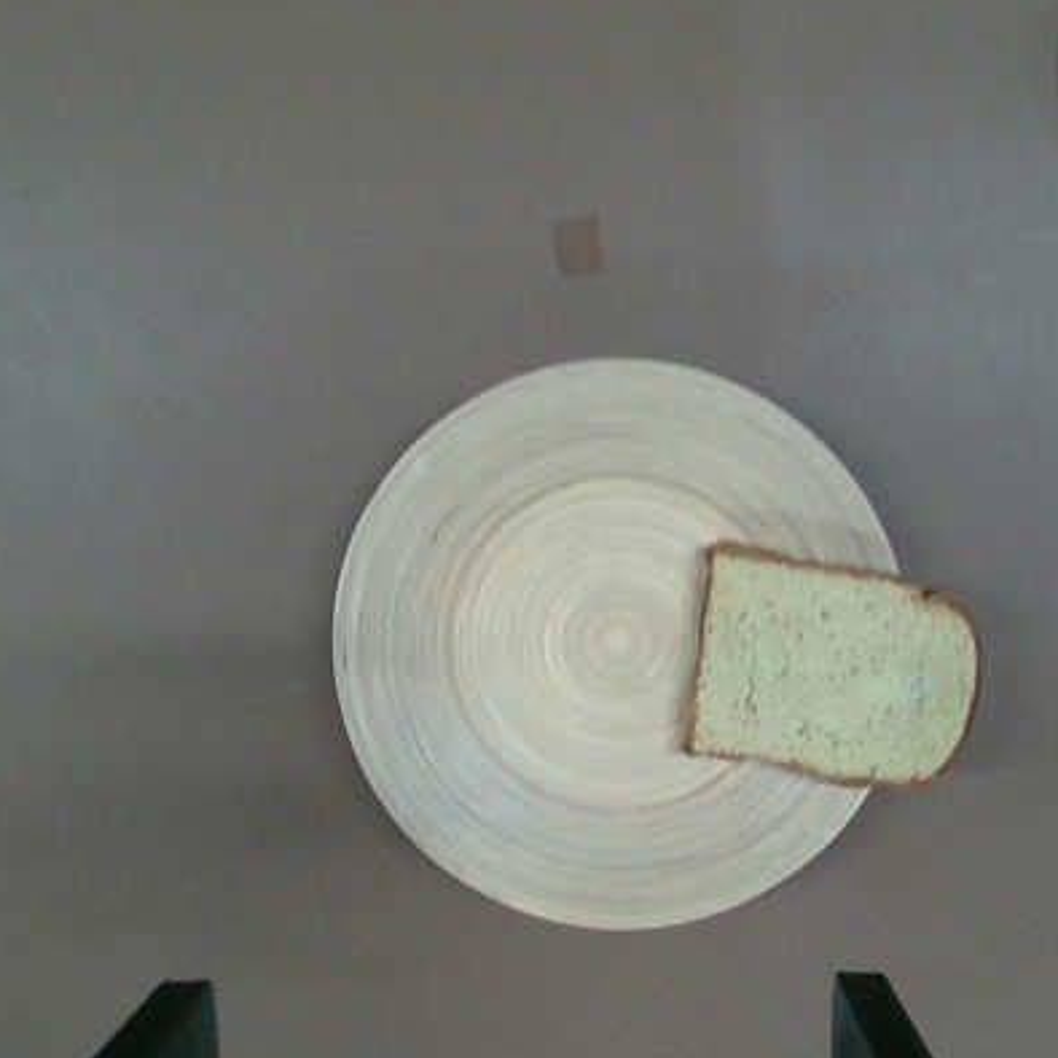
Does the bread seen at column 836, row 672 fit in 0.08 m of space side to side? Answer yes or no. Answer: no
Please tell me the depth of the plate as seen from the camera. Report lengths in meters. Leave out the unit. Answer: 0.568
What's the z-distance of the bread seen at column 836, row 672 from the camera (meters)? Leave out the unit. Answer: 0.530
